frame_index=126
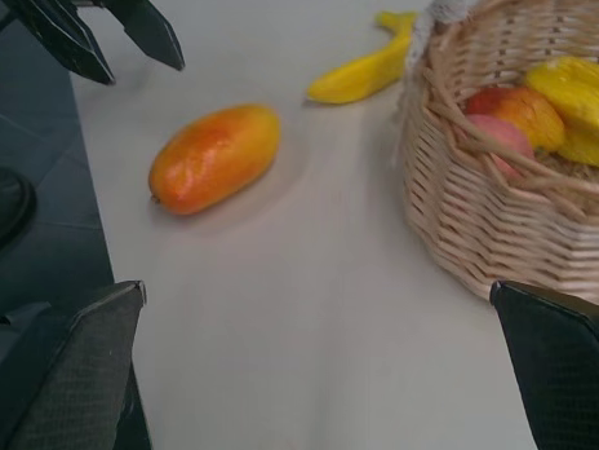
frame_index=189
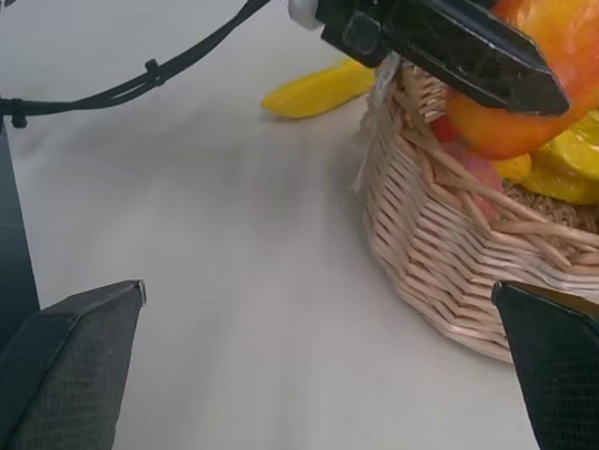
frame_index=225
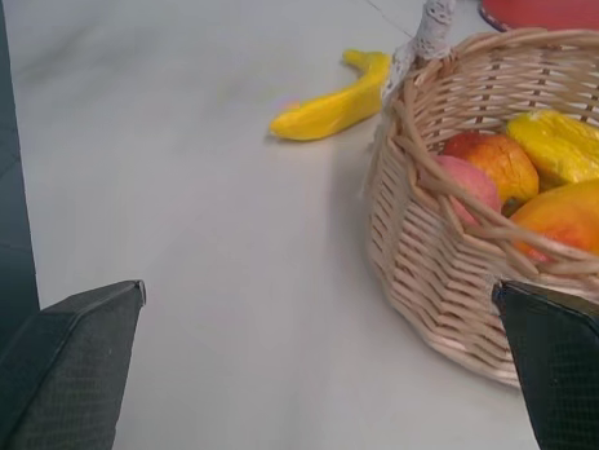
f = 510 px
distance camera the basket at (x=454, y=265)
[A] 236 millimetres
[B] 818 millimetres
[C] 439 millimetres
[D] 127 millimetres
[A]
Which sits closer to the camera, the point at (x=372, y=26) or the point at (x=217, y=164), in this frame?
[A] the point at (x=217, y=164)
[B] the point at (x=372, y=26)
[A]
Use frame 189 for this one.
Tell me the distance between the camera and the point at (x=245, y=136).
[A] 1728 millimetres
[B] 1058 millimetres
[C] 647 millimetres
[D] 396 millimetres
[D]
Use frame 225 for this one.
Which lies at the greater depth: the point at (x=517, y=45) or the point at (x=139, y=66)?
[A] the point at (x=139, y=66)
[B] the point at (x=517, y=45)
[A]
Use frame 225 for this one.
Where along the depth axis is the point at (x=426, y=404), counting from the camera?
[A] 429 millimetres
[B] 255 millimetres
[B]
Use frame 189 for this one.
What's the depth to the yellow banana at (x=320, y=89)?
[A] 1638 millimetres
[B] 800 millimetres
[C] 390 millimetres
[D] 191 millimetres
[C]
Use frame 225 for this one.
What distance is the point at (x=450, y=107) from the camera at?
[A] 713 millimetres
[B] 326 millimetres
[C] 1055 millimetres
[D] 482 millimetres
[B]
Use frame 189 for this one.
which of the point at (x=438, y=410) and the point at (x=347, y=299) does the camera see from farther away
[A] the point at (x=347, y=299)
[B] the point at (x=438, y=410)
[A]
